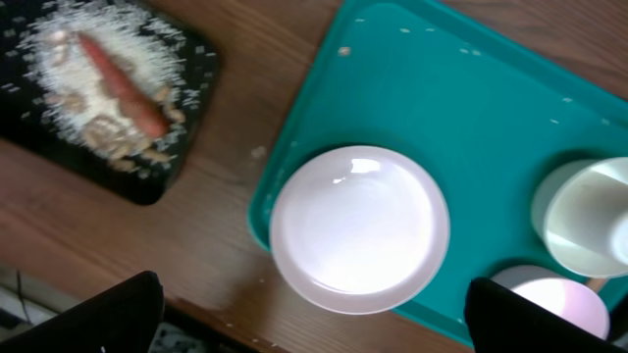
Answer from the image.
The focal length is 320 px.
Prompt: how much do we shift the wrist sideways to center the fingers on the black tray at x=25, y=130
Response: left by 31.9 centimetres

Prompt: how much do we shift the wrist sideways to center the fingers on the small cup at x=556, y=293
Response: right by 24.3 centimetres

Prompt: how much do we shift the wrist sideways to center the fingers on the large white plate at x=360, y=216
Response: right by 5.0 centimetres

